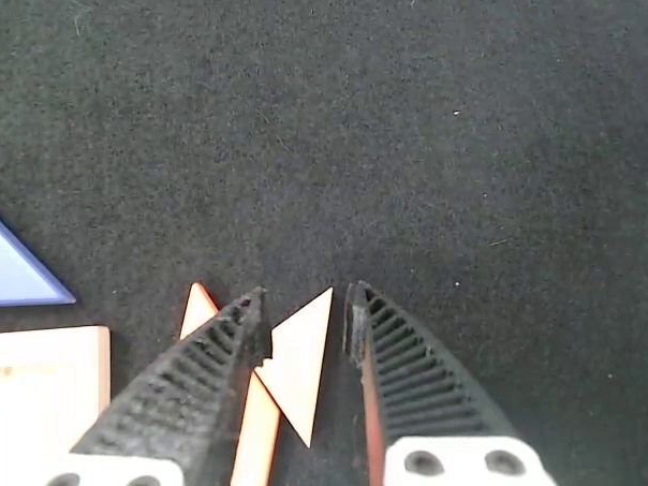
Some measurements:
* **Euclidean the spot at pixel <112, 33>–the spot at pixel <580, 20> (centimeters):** 17
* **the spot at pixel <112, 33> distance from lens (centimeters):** 18
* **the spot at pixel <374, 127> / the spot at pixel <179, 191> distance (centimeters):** 7
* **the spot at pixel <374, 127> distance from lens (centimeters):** 17
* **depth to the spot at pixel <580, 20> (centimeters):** 18
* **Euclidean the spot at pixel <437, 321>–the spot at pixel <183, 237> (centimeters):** 9
